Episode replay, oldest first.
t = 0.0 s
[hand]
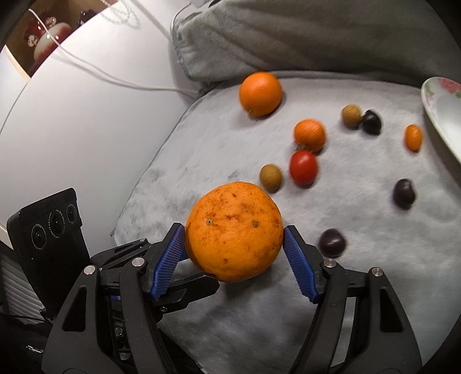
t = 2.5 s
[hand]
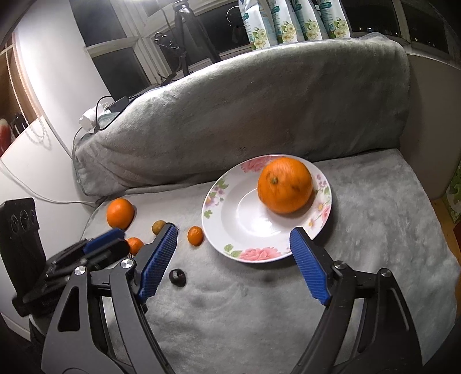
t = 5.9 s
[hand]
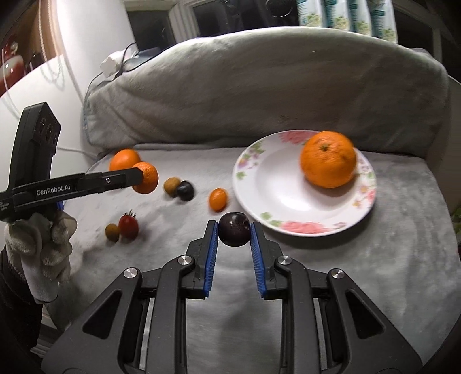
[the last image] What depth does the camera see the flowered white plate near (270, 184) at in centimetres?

22.8 centimeters.

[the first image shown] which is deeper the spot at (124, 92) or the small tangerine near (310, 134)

The spot at (124, 92).

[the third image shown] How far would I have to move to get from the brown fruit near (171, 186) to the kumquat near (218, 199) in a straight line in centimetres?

8.0 centimeters.

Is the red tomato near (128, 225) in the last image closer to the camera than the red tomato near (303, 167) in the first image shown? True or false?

False.

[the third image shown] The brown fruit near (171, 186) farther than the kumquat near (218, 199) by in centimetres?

3.3 centimeters.

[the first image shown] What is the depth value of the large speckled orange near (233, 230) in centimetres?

9.9 centimeters.

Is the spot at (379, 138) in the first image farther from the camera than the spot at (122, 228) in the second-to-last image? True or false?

False.

